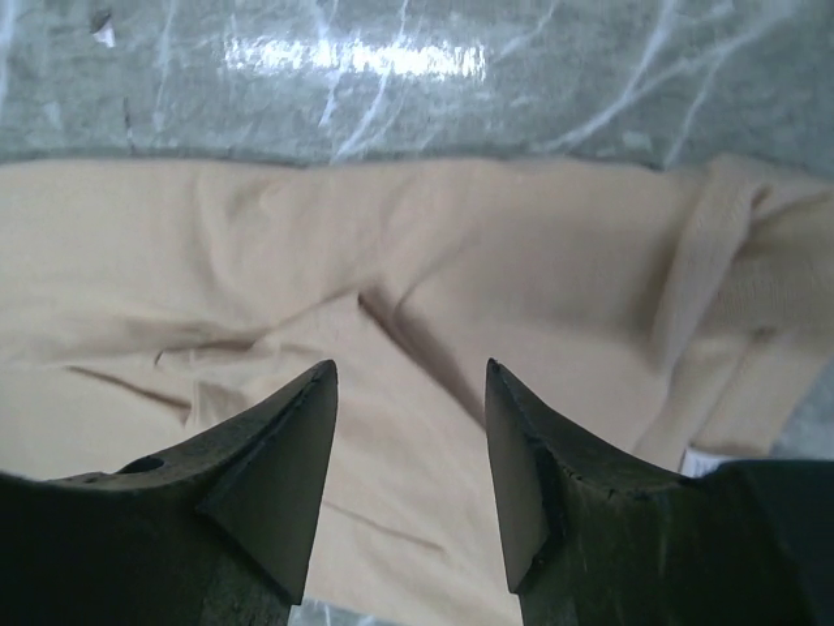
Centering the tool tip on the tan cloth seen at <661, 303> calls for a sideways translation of 8.8 centimetres right.
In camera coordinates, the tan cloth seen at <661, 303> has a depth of 18.0 centimetres.
